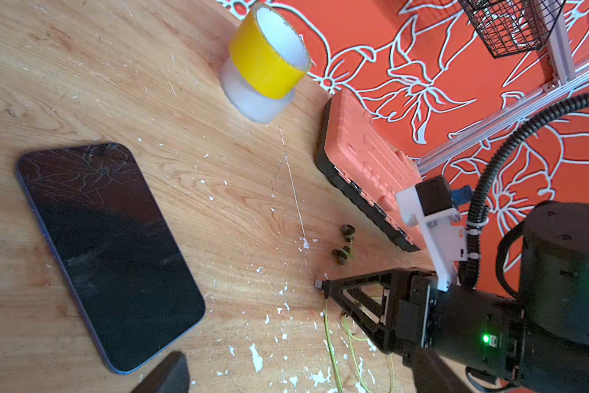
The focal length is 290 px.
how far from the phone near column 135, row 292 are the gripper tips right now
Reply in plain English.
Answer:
About 15.2 cm.
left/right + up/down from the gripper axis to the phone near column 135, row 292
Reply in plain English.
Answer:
The gripper should go 11.1 cm left and 5.4 cm down.
